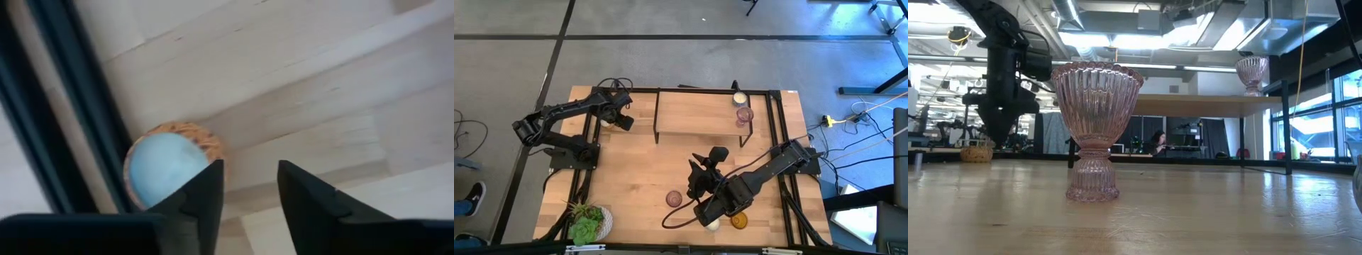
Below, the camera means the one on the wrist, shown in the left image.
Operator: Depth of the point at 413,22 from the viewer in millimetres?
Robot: 138
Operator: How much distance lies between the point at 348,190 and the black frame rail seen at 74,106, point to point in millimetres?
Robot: 204
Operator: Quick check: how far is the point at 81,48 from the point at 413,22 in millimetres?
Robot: 220
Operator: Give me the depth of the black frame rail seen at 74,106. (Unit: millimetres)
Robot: 166
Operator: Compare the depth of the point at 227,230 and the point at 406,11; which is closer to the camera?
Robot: point at 406,11
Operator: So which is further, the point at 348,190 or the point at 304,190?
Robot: point at 348,190
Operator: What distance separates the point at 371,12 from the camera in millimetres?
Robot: 140
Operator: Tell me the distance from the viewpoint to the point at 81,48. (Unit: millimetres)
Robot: 164
